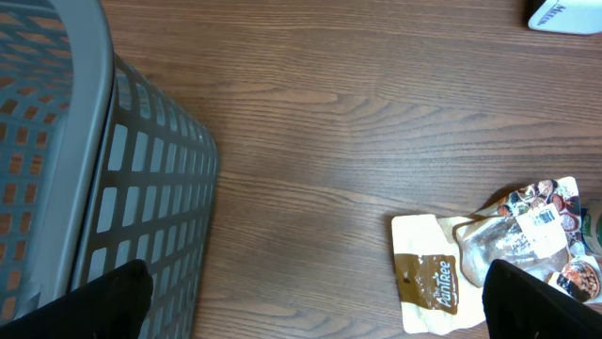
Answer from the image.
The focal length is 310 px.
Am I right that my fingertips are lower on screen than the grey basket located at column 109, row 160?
yes
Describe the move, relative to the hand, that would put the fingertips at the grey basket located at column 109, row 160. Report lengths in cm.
left 10.4 centimeters, then up 0.4 centimeters, then forward 8.0 centimeters
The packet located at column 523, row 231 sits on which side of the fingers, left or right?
right
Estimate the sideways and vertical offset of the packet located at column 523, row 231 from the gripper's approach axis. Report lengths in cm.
right 24.4 centimeters, then down 13.4 centimeters
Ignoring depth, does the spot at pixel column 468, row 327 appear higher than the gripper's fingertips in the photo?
no
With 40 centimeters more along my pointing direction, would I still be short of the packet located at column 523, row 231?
no
